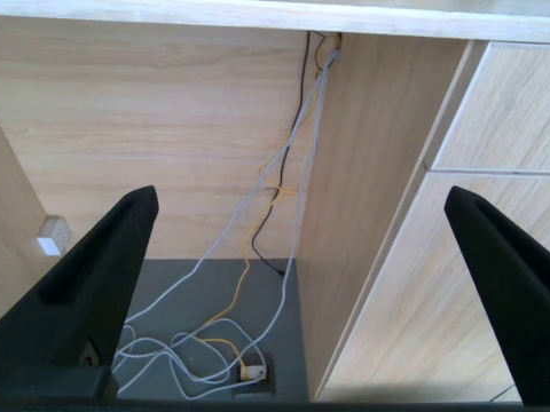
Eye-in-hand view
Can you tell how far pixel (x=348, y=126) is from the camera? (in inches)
approximately 25.7 in
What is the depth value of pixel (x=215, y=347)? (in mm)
approximately 1064 mm
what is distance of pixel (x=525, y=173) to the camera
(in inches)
approximately 14.1 in
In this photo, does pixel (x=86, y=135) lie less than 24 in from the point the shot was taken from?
no
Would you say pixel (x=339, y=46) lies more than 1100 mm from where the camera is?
no
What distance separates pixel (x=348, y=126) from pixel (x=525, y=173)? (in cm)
approximately 32.9 cm
